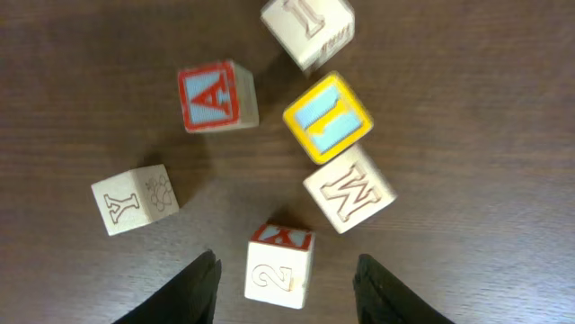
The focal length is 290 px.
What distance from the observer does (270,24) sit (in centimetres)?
13.1

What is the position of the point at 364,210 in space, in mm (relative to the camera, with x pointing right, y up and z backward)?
(36, -22, -130)

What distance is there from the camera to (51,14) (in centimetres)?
19.1

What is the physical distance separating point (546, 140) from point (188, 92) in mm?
175

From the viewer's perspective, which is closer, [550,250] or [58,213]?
[550,250]

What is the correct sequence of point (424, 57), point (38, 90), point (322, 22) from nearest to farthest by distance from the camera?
point (322, 22)
point (424, 57)
point (38, 90)

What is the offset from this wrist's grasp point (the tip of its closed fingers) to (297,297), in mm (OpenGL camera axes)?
(6, -31, -47)

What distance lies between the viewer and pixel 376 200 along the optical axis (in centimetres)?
12.9

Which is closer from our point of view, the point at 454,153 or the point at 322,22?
the point at 322,22

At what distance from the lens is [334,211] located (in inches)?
5.25

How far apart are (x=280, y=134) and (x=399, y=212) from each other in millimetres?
78

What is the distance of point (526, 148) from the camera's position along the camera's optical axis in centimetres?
14.2

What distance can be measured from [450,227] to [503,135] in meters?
0.05

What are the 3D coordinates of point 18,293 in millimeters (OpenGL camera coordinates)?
(-204, -101, -221)

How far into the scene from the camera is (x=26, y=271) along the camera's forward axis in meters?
0.22

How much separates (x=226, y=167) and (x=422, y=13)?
133 mm

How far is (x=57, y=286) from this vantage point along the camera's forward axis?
21.2 cm

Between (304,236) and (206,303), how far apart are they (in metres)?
0.08

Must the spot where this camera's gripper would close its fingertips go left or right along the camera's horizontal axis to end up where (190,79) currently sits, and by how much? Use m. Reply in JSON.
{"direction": "left", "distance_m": 0.045}

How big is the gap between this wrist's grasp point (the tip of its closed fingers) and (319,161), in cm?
5.4

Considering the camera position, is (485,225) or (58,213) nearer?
(485,225)

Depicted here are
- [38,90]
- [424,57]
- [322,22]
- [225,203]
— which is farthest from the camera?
[38,90]

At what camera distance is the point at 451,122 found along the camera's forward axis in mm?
147

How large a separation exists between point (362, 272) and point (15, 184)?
253 millimetres

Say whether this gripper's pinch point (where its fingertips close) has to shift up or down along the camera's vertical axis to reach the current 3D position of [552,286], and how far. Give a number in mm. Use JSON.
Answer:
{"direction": "down", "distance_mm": 28}

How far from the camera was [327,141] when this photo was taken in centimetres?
13.1

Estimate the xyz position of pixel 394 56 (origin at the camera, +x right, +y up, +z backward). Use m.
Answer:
(0.057, 0.054, -0.150)
